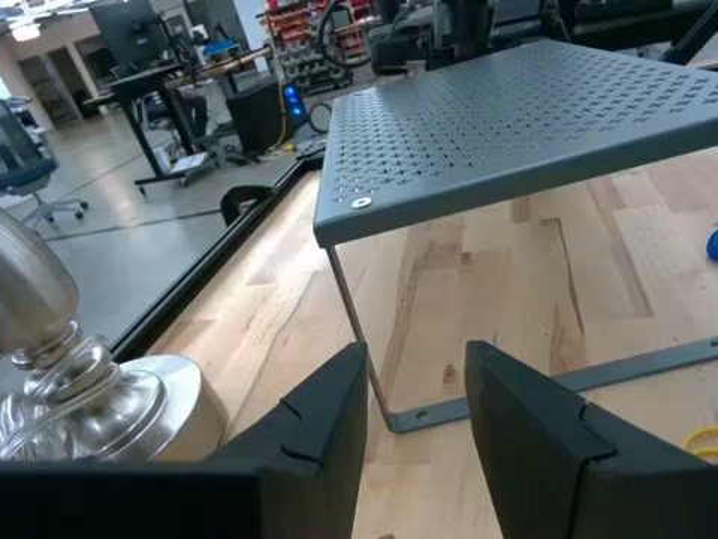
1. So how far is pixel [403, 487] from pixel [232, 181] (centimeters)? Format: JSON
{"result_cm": 412.2}
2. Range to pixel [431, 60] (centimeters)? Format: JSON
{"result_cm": 50.5}
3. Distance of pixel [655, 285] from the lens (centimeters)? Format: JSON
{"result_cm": 32.2}
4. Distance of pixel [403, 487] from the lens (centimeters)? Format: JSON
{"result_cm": 24.5}
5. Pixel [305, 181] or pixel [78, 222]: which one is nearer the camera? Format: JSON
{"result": "pixel [305, 181]"}
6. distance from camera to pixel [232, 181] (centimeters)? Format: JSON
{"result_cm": 413.0}
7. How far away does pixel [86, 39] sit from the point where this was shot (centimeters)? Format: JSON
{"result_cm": 463.0}
